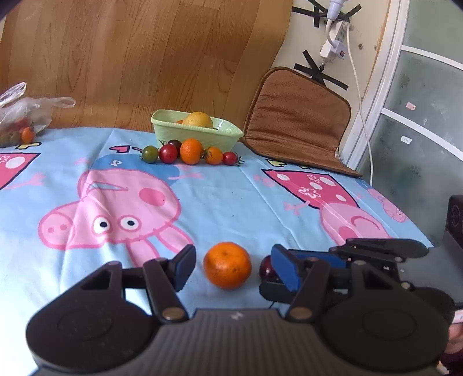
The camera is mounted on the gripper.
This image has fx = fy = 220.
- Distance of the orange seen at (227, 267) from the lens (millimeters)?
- 145 millimeters, roughly.
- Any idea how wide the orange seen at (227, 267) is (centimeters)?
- Somewhere near 3.5 centimeters.
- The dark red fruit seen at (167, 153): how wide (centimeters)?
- roughly 2.9 centimeters
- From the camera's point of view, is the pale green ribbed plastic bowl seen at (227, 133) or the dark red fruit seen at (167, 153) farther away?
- The pale green ribbed plastic bowl is more distant.
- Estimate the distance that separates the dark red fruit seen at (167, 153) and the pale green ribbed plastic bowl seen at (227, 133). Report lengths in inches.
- 4.4 inches or so.
